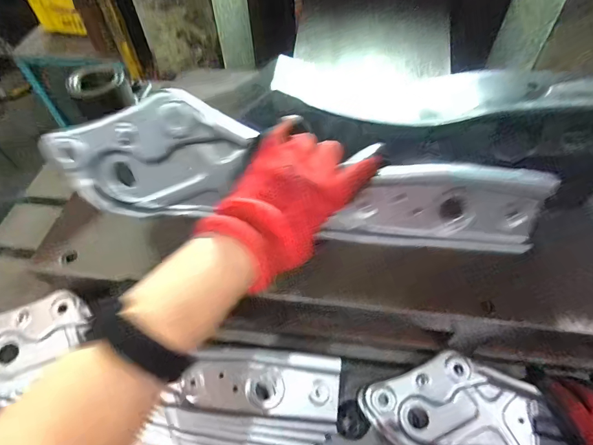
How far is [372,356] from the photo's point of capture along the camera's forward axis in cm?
51.7

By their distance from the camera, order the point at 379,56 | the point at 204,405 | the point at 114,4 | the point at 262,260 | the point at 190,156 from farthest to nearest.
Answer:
the point at 379,56 → the point at 114,4 → the point at 204,405 → the point at 190,156 → the point at 262,260

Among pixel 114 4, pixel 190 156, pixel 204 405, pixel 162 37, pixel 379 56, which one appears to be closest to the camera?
pixel 190 156

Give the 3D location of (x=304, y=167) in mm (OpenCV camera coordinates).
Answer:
(6, -41, 283)

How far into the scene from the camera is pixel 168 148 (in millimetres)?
317

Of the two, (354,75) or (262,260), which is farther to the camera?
(354,75)

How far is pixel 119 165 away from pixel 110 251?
7.33 inches

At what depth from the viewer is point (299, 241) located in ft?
0.925

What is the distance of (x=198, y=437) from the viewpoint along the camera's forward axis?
1.404 feet

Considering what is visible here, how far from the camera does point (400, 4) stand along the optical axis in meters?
1.077

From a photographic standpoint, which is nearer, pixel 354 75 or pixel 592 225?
pixel 592 225

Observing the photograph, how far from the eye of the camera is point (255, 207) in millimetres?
266

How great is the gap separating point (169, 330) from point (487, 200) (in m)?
0.302

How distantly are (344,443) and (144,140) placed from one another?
0.410 metres

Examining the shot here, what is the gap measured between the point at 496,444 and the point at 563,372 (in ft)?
0.444

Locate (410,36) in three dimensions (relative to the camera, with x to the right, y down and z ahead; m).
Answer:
(0.324, -0.527, 1.073)

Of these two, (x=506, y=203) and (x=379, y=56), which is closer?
(x=506, y=203)

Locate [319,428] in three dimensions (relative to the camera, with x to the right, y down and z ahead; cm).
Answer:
(2.5, 22.1, 40.6)

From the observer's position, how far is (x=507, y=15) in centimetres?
98.6

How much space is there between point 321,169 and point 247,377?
264mm

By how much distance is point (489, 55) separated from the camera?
42.87 inches

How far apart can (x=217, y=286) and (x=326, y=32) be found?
3.567 ft

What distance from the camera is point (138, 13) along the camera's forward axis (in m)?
0.812
